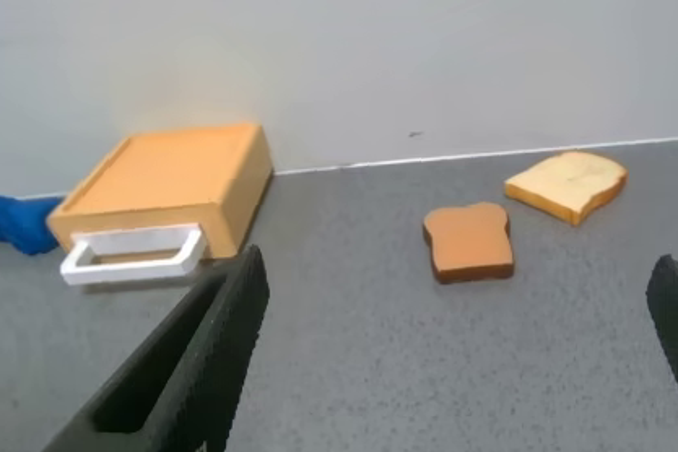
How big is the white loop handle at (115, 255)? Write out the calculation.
Actual size ≈ 15.2 cm
Opposite edges: (66, 259), (204, 249)
Apparent size = sqrt((204 - 66)^2 + (259 - 249)^2) = 138 px
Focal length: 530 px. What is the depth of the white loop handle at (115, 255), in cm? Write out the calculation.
Depth = focal length * actual size / apparent size = 530 * 15.2 / 138 = 58.4 cm
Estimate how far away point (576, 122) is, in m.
0.73
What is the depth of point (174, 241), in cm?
59.2
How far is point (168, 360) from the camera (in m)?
0.09
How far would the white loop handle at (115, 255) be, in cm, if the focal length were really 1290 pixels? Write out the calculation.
Depth = focal length * actual size / apparent size = 1290 * 15.2 / 138 = 142.1 cm
